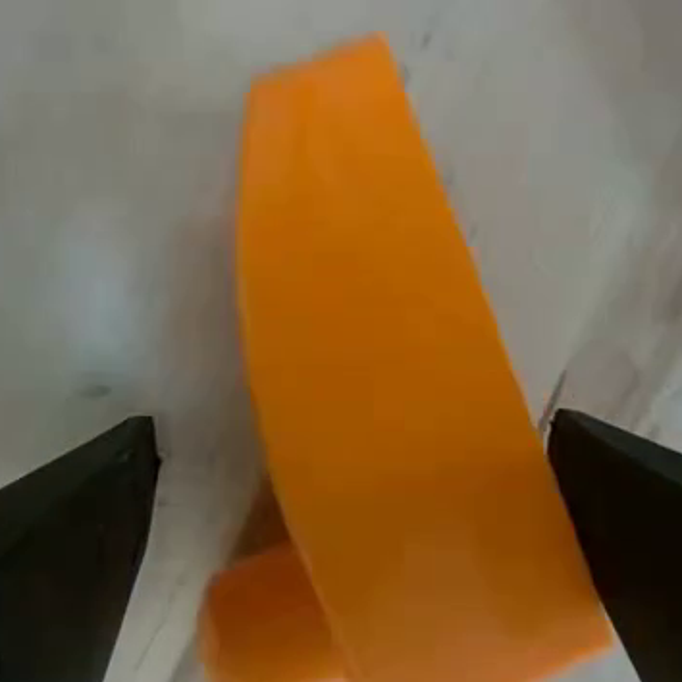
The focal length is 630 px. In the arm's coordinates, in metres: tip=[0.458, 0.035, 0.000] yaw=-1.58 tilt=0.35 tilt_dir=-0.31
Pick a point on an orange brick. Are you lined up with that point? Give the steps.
Orange brick: at (399, 417)
Where the gripper would land: (368, 450)
Offset right in the picture ≈ -0.001 m
Offset up in the picture ≈ 0.009 m
Picture right, in the arm's axes = (cos(yaw), sin(yaw)) = (cos(-1.58), sin(-1.58)) = (-0.009, -1.000)
Picture up, in the arm's axes = (-sin(yaw), cos(yaw)) = (1.000, -0.009)
Move = offset right * picture right + offset up * picture up = -0.001 * (-0.009, -1.000) + 0.009 * (1.000, -0.009) = (0.009, 0.001) m
Target = tip + move = (0.458, 0.035) + (0.009, 0.001) = (0.467, 0.036) m
Length of the move = sqrt(0.009^2 + 0.001^2) = 0.009 m
Lined up (within 0.02 m)? 0.009 < 0.02, so yes
